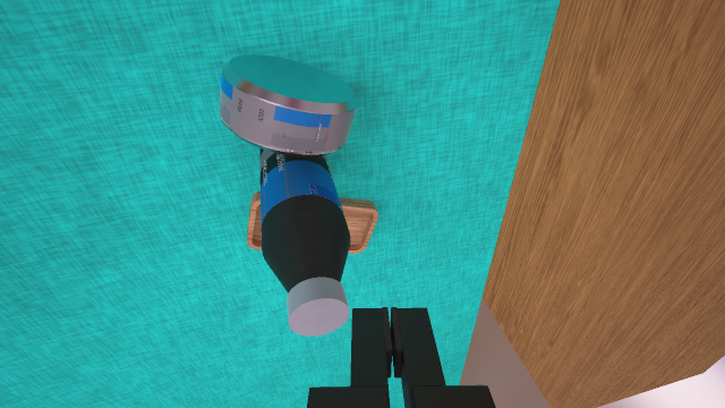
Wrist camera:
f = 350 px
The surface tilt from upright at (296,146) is 87 deg.
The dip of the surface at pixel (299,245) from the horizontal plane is 68 deg.
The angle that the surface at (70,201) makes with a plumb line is 90 deg.
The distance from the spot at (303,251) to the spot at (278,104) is 7.9 centimetres.
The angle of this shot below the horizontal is 50 deg.
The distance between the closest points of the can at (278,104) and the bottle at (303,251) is 1.4 centimetres.
